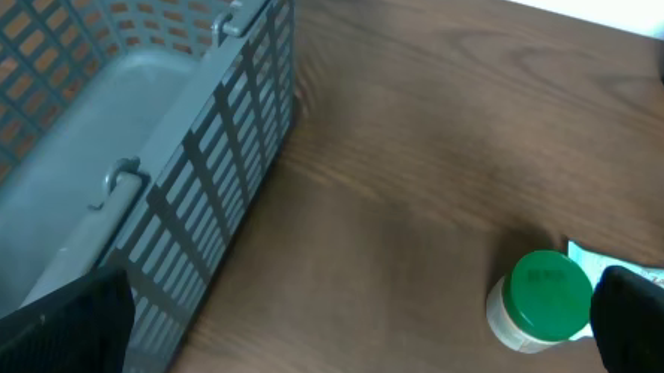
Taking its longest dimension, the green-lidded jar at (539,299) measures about 9.2cm.
